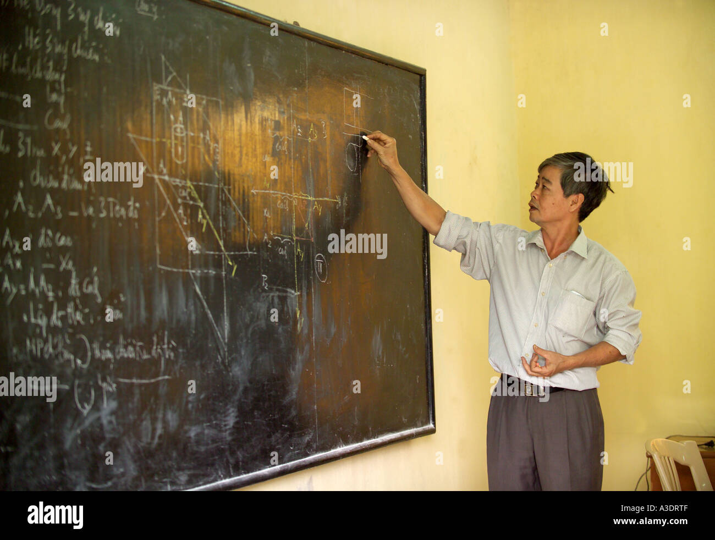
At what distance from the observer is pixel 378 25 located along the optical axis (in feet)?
8.75

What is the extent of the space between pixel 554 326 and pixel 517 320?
14 centimetres

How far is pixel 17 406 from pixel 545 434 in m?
1.71

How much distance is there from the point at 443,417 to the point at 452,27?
2.00m

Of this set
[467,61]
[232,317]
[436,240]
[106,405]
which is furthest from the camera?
[467,61]

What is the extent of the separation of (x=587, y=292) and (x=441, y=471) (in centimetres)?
116

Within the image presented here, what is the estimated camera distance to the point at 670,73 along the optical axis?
3.38m

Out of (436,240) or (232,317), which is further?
(436,240)

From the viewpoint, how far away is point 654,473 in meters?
3.04

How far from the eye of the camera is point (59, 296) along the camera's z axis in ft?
5.25

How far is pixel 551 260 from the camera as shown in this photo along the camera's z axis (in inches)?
91.6

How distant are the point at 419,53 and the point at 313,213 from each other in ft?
3.79

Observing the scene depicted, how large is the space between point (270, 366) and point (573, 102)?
8.40 ft

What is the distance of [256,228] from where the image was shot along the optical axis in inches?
80.0

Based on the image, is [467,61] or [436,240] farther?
[467,61]

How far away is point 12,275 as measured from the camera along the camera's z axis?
155 cm

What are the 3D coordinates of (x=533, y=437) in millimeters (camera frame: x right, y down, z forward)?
(647, 619, 2191)

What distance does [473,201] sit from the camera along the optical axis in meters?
3.19

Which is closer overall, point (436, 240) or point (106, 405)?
point (106, 405)

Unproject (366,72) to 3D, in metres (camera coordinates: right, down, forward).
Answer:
(0.04, -0.83, 2.50)

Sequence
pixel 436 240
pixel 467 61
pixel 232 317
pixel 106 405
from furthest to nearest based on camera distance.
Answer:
1. pixel 467 61
2. pixel 436 240
3. pixel 232 317
4. pixel 106 405

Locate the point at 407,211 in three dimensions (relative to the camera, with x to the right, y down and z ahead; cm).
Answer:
(22, -26, 264)

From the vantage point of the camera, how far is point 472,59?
10.7ft
